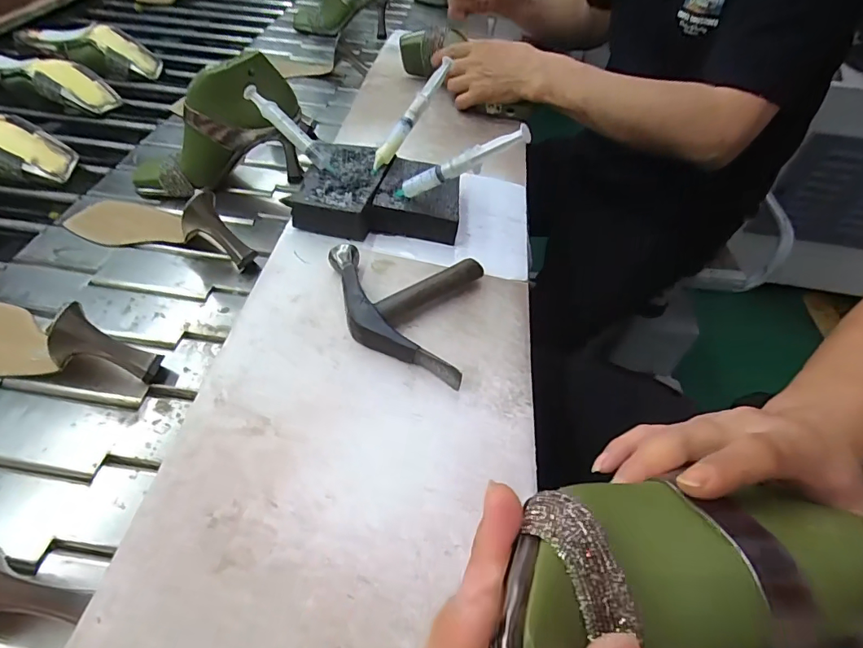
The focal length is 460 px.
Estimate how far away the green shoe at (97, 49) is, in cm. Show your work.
Opposite edges: (20, 30), (158, 78)
True size across the line of sight: about 25.4 cm
Size in the image = sqrt((158 - 20)^2 + (78 - 30)^2) = 146 px
Distance from the camera = focal length * true size / size in the image = 460 * 25.4 / 146 = 80.0 cm
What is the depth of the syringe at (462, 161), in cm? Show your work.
Opposite edges: (395, 196), (529, 130)
True size across the line of sight: about 13.7 cm
Size in the image = sqrt((529 - 395)^2 + (196 - 130)^2) = 149 px
Distance from the camera = focal length * true size / size in the image = 460 * 13.7 / 149 = 42.3 cm
